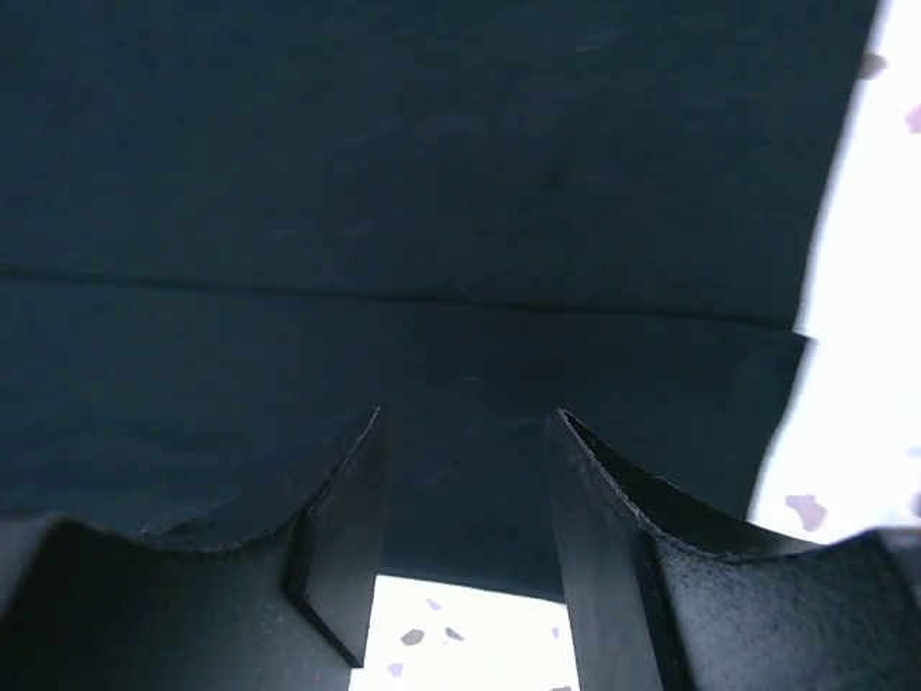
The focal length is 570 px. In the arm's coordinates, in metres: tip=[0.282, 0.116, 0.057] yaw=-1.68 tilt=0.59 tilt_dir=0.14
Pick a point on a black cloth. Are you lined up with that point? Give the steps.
Black cloth: pixel (289, 215)
Where the gripper would land: (491, 364)
Offset right in the picture ~ -0.068 m
Offset up in the picture ~ 0.050 m
Picture right, in the arm's axes = (cos(yaw), sin(yaw)) = (cos(-1.68), sin(-1.68)) = (-0.109, -0.994)
Picture up, in the arm's axes = (-sin(yaw), cos(yaw)) = (0.994, -0.109)
Move = offset right * picture right + offset up * picture up = -0.068 * (-0.109, -0.994) + 0.050 * (0.994, -0.109) = (0.057, 0.062) m
Target = tip + move = (0.282, 0.116) + (0.057, 0.062) = (0.339, 0.178) m
Length of the move = sqrt(0.057**2 + 0.062**2) = 0.084 m
Lined up (within 0.02 m)? 0.084 >= 0.02, so no
